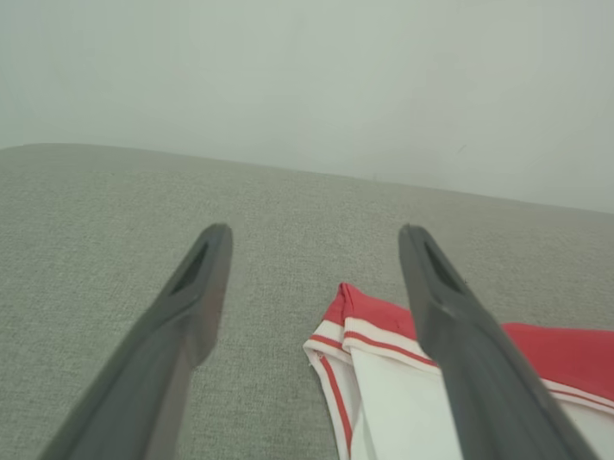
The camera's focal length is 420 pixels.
Prompt: Give me the range from the camera to the spot at 311,56. (in centimeters) Just the number.
Response: 56.6

Prompt: Give me the range from the camera to the spot at 389,445. (in centimeters) Just the number.
Response: 19.1

Prompt: Give me the range from the camera to the spot at 203,276. (in centimeters) Just the number.
Response: 8.9

Prompt: Give me the range from the camera to the spot at 190,142. (in centimeters) Just the number.
Response: 62.3

Prompt: Give me the range from the camera to the spot at 224,173. (in centimeters) Just the number.
Response: 41.9

Prompt: Give me the range from the camera to the spot at 466,380. (in centimeters) Just the number.
Response: 7.4

Prompt: From the spot at 203,276, how far is the spot at 311,56, in centimeters? Just the number.
Response: 53.8

